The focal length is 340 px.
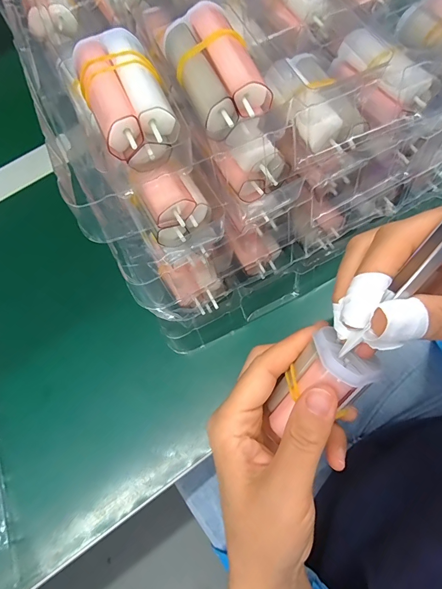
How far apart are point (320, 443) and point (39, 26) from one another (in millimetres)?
327

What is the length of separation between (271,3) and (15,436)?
0.361 meters

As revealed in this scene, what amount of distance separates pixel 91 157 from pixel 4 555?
24.1 cm

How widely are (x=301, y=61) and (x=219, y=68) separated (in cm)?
7.3

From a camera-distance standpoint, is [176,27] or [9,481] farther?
[9,481]

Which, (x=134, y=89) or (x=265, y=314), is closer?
(x=134, y=89)

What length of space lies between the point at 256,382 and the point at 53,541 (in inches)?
6.65

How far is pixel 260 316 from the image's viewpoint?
0.853ft

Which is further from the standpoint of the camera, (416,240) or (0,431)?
(0,431)

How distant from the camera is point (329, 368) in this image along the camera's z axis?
161mm

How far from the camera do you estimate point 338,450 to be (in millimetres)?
188

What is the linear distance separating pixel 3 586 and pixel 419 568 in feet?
0.762

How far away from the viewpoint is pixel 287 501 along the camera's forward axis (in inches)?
5.90

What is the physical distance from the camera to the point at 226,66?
15.8 centimetres

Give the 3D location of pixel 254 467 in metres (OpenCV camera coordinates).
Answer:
(0.017, 0.087, 0.172)

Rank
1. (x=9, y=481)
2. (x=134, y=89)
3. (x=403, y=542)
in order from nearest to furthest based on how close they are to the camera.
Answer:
(x=134, y=89)
(x=403, y=542)
(x=9, y=481)

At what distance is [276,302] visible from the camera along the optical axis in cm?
26.1

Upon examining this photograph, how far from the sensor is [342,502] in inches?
10.61

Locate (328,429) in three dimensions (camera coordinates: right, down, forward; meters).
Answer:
(0.050, 0.063, 0.159)

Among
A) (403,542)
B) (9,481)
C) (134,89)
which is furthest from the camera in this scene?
(9,481)

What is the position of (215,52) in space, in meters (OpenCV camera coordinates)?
(-0.002, -0.114, 0.162)

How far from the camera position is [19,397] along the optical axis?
25.2 cm

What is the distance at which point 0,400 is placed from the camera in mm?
250
